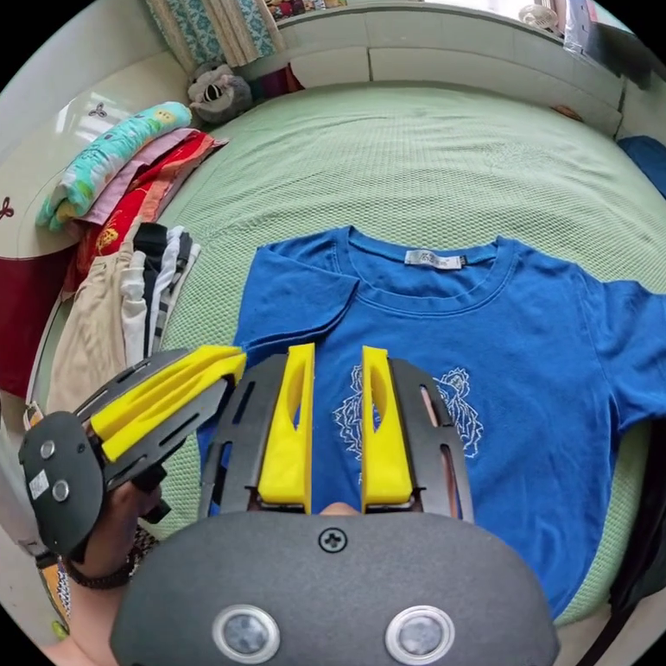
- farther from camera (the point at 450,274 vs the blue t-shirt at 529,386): The point at 450,274.
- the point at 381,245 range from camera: 28.0 centimetres.
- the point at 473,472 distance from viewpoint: 16.3 centimetres.
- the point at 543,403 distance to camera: 16.3 centimetres.
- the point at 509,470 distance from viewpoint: 15.4 centimetres.
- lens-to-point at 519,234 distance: 25.2 centimetres.
